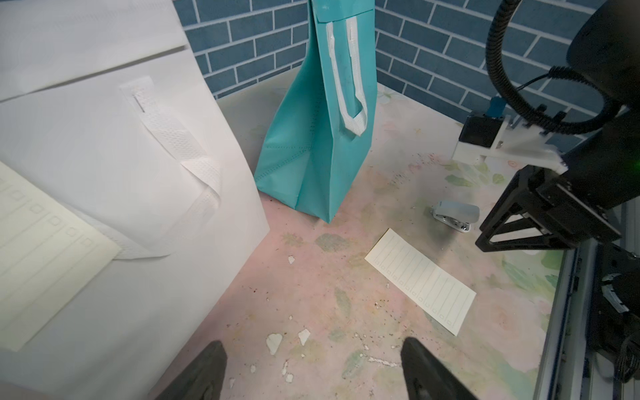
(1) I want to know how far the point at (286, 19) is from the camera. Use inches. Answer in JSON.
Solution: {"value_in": 22.9}
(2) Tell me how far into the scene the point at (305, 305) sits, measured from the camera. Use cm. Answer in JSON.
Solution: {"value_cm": 28.1}
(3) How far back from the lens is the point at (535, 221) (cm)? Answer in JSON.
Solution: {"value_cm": 21.1}
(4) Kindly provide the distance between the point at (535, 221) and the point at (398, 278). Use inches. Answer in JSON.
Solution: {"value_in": 6.2}
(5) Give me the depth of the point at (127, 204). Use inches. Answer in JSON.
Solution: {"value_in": 6.2}
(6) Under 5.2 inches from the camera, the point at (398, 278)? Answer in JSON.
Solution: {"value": false}
